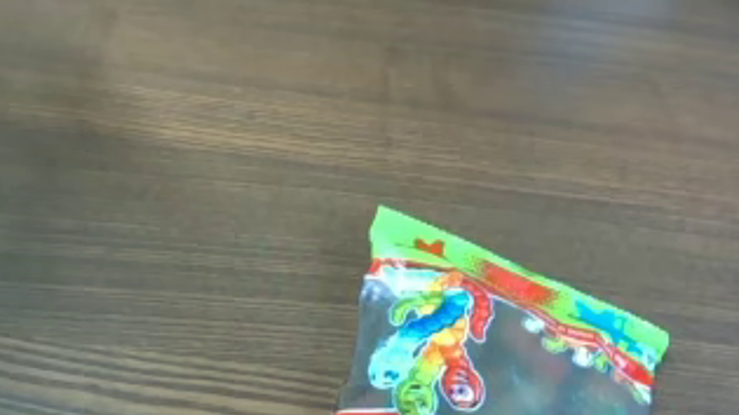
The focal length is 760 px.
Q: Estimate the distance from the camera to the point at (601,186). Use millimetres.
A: 433 mm
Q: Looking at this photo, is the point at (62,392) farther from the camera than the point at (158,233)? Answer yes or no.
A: no
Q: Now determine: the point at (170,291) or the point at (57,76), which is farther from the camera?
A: the point at (57,76)
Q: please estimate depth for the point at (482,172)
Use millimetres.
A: 419 mm
